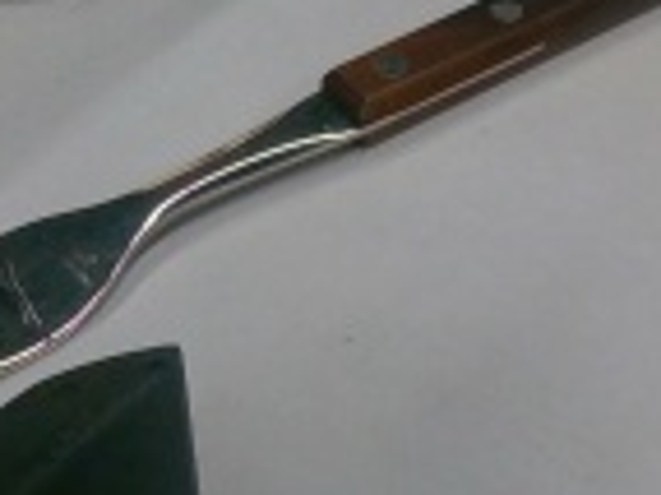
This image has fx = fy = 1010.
How far is the fork at (187, 187) from me, looking through this camera (centimetres)? No need to be exact.
18 centimetres
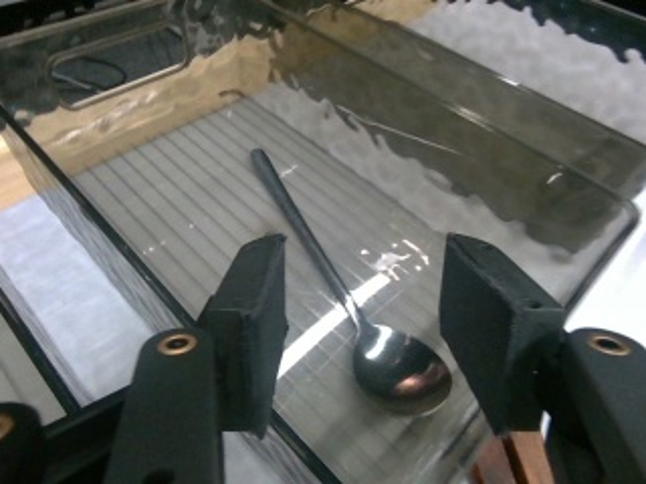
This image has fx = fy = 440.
How far is the thin dark handle at (342, 293) from me, looking through this camera (centimetres)? No need to be exact.
22 centimetres
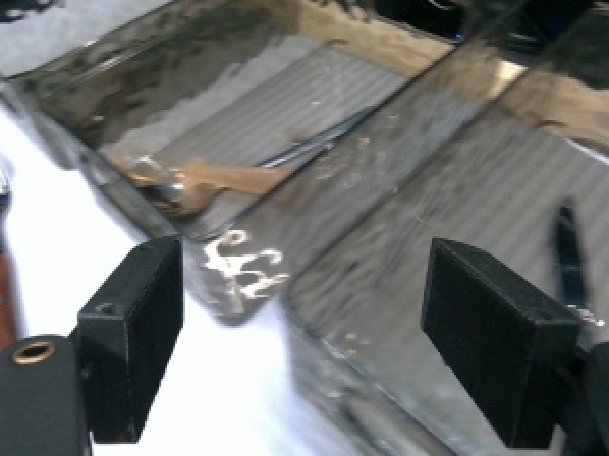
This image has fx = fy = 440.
How far is the wood-handled utensil at (227, 182) from me, looking through this camera (centimetres)? No need to be exact.
28 centimetres
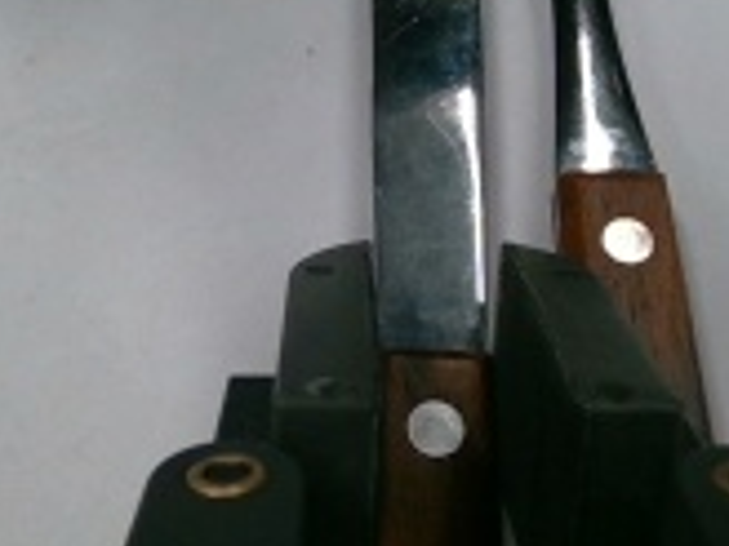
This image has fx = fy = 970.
How far is the fork at (584, 55) from me, looking through this camera (centimetres)? No need to be exact.
13 centimetres
